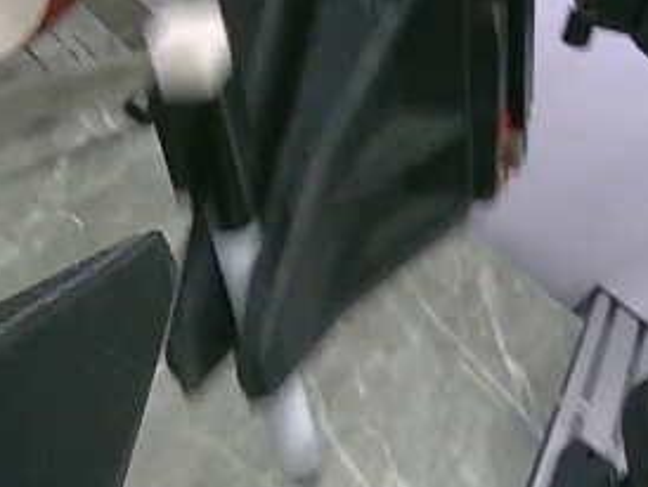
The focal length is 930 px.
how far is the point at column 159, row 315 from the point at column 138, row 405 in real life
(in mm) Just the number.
15

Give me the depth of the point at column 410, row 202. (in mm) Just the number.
205

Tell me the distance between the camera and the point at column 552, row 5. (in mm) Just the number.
648

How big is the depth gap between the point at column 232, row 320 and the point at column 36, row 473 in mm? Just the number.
62

